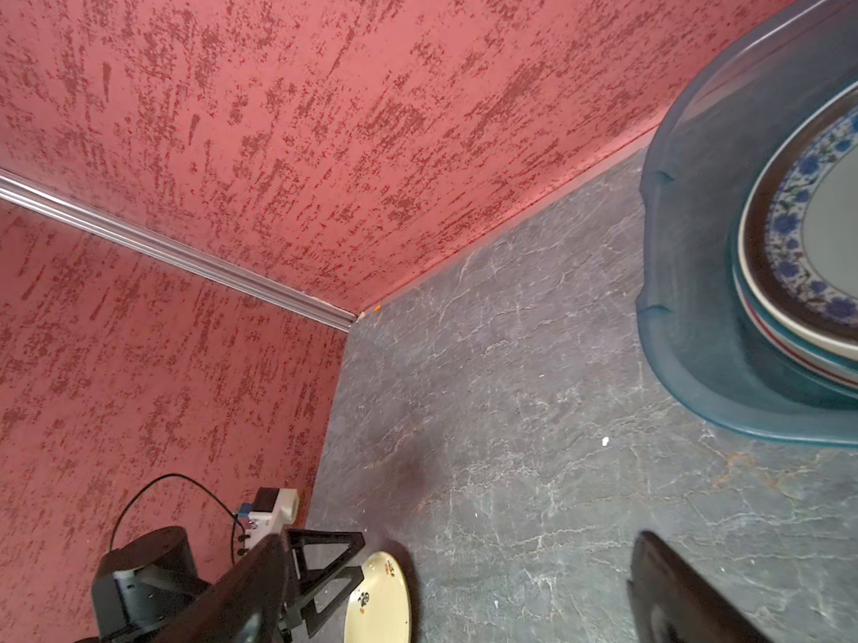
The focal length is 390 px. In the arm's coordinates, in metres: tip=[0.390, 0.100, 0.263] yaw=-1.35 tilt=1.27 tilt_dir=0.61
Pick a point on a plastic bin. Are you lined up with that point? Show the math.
Plastic bin: pixel (807, 54)
Spot straight below the gripper: (784, 597)
Error right in the picture: about 0.148 m
Error up in the picture: about 0.265 m
Picture right, in the arm's axes = (cos(yaw), sin(yaw)) = (cos(-1.35), sin(-1.35)) = (0.219, -0.976)
Picture up, in the arm's axes = (-sin(yaw), cos(yaw)) = (0.976, 0.219)
Move = error right * picture right + error up * picture up = 0.148 * (0.219, -0.976) + 0.265 * (0.976, 0.219) = (0.291, -0.086) m
New position = tip + move = (0.390, 0.100) + (0.291, -0.086) = (0.681, 0.014) m
Distance to move = sqrt(0.291^2 + (-0.086)^2) = 0.303 m
Lined up (within 0.02 m)? 0.303 >= 0.02, so no
